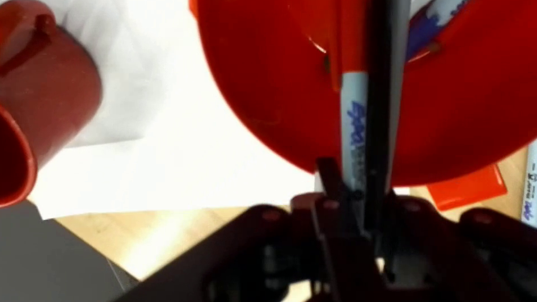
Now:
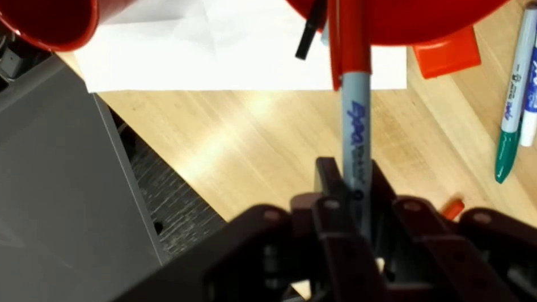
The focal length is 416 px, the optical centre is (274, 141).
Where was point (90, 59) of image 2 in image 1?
[41, 184]
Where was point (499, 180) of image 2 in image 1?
hidden
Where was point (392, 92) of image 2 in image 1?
hidden
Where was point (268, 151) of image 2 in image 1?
hidden
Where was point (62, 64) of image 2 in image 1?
hidden
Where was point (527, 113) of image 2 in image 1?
out of view
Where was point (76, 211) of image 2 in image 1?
[54, 301]
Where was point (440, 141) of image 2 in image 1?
hidden
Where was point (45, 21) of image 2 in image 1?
out of view
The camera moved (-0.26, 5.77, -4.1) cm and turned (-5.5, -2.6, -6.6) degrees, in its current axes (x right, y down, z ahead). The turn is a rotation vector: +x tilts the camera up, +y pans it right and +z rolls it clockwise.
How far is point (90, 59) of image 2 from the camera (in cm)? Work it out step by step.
Same point in image 1: (41, 184)
Lens distortion: small
With the camera's turn undone = (41, 184) rotated by (5.5, 2.6, 6.6) degrees = (65, 118)
Shift in y = 118 − 59 = 59 px
Pixels from centre = 118 − 141 = -23 px
Depth = (focal length × move down − pixels from centre × move ahead) / shift = (416 × 5.77 − (-23) × (-4.1)) / 59 = (2400.32 − 94.3) / 59 = 2306.02 / 59 = 39.1 cm
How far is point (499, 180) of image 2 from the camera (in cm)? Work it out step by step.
Same point in image 1: hidden, so can't triangulate
Depth by eye ≈ 32.5 cm
